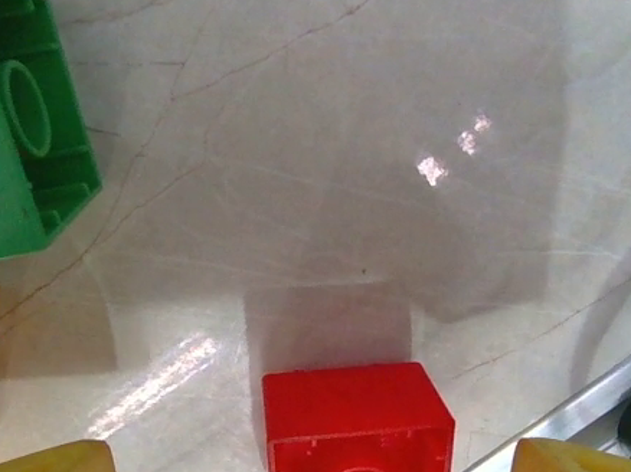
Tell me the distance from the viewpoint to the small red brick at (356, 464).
around 10 centimetres
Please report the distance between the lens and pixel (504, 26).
around 10 centimetres
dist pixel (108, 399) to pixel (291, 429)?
around 4 centimetres
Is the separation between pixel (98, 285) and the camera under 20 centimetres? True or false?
true
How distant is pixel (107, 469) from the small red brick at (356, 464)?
around 4 centimetres
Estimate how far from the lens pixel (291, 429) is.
around 10 centimetres
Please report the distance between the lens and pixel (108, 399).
around 11 centimetres
